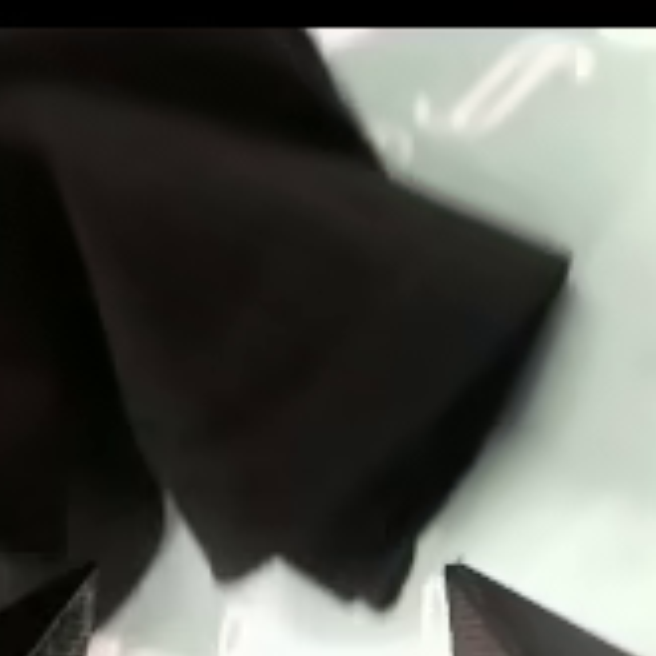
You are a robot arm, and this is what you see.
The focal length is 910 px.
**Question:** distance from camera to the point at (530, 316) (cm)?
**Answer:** ~18.5 cm

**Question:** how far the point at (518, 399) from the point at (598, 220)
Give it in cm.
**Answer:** ~4.1 cm

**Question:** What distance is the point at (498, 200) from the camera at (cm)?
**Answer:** ~18.5 cm

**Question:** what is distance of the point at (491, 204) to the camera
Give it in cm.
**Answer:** ~18.7 cm

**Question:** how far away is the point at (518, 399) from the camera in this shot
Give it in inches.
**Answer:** ~7.6 in

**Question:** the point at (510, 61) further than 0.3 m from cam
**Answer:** no

